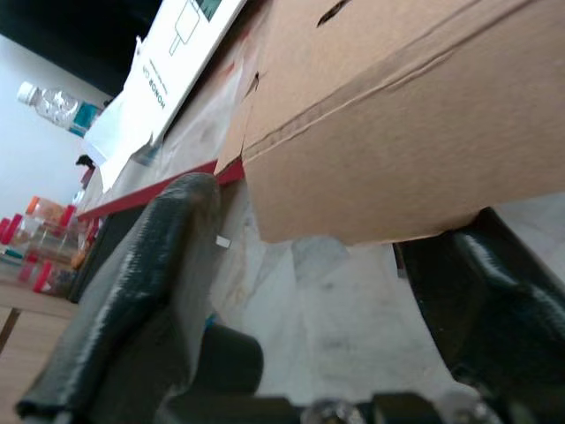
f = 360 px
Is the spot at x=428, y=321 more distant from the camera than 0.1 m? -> Nope.
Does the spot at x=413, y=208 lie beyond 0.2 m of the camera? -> Nope.
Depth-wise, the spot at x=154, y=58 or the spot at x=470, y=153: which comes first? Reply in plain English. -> The spot at x=470, y=153, by the look of it.
